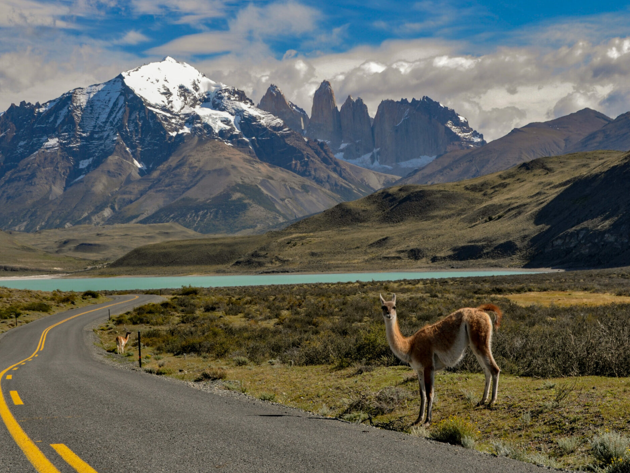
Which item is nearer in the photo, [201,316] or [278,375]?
[278,375]

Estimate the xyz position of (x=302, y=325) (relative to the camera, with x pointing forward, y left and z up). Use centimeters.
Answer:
(2789, 70, -508)

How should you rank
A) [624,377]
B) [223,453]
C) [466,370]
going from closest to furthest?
[223,453]
[624,377]
[466,370]

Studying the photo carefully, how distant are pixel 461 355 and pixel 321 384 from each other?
19.4 ft

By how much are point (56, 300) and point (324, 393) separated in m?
48.3

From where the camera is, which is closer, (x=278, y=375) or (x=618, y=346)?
(x=618, y=346)

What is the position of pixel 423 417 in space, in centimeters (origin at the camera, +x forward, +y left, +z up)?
(900, -201, -333)

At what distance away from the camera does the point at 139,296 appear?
6020 centimetres

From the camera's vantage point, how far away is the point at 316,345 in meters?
19.4

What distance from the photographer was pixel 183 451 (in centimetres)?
697

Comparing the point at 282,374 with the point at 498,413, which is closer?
the point at 498,413

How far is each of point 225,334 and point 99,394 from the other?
49.2 feet

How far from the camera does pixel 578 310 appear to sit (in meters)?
27.4

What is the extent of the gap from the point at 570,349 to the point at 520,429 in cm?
510

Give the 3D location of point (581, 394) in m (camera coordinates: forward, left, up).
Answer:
(9.03, -4.97, -2.94)

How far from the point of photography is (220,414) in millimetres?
9502

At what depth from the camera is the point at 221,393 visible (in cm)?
1303

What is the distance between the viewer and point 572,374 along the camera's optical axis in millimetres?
11500

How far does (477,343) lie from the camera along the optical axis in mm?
8587

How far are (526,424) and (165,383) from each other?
978 cm

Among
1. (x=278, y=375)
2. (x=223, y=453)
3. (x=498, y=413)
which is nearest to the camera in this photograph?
(x=223, y=453)

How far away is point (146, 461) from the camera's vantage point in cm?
658

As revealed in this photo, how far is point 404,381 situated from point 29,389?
30.9ft
